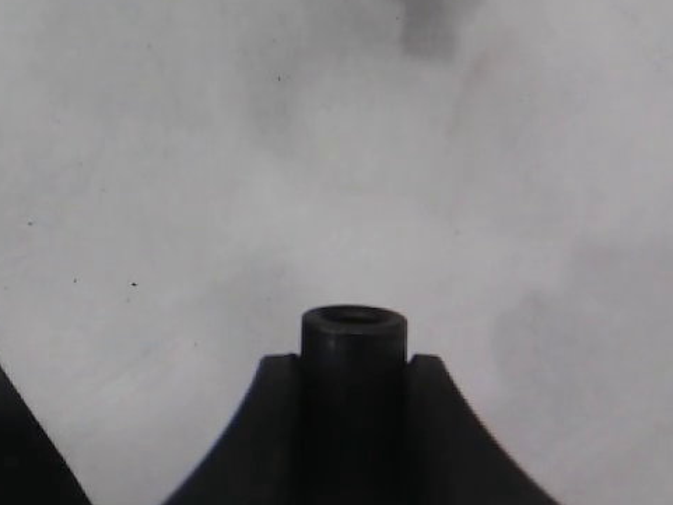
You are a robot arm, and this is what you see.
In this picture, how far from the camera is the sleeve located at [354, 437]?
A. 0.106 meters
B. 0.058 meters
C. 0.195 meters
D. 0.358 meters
A. 0.106 meters
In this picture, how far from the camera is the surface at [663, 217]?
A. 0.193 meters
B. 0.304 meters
B. 0.304 meters
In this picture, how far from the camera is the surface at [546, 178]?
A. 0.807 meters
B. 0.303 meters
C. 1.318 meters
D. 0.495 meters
B. 0.303 meters
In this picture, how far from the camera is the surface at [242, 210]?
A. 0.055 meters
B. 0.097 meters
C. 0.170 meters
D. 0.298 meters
D. 0.298 meters
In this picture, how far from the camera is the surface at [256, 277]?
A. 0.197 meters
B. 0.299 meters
B. 0.299 meters
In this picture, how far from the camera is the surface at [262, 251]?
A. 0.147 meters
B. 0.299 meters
B. 0.299 meters
